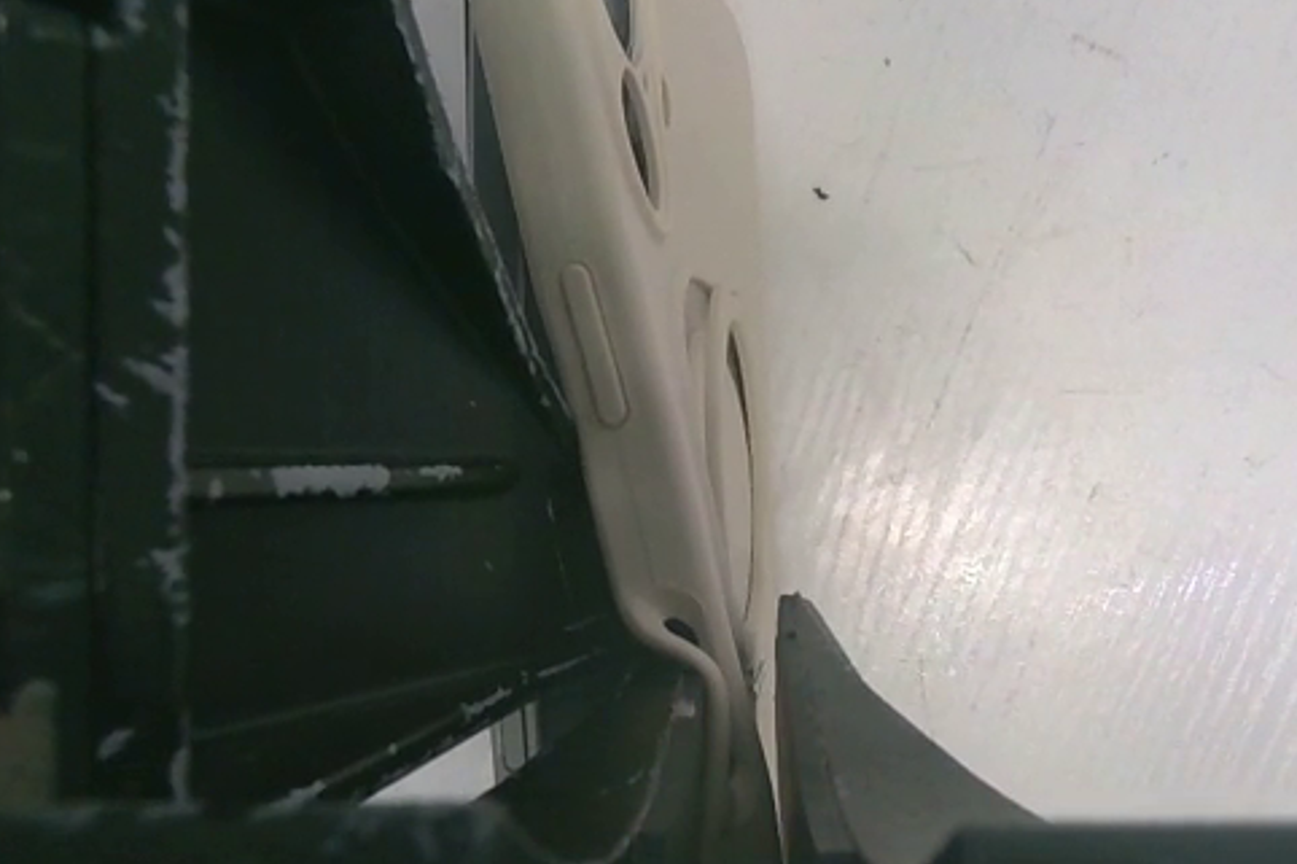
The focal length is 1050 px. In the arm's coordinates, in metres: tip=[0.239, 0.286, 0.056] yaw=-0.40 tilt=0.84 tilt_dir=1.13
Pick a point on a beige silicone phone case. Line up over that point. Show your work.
Beige silicone phone case: pixel (625, 103)
Spot straight below the gripper: (746, 624)
Gap right in the image: about -0.015 m
Gap up in the image: about 0.069 m
Image right, in the arm's axes = (cos(yaw), sin(yaw)) = (cos(-0.40), sin(-0.40)) = (0.921, -0.389)
Image up, in the arm's axes = (-sin(yaw), cos(yaw)) = (0.389, 0.921)
Move = gap right * image right + gap up * image up = -0.015 * (0.921, -0.389) + 0.069 * (0.389, 0.921) = (0.013, 0.069) m
Target = tip + move = (0.239, 0.286) + (0.013, 0.069) = (0.252, 0.355) m
Length of the move = sqrt(0.013^2 + 0.069^2) = 0.070 m
Lined up already (within 0.02 m)? 0.070 >= 0.02, so no
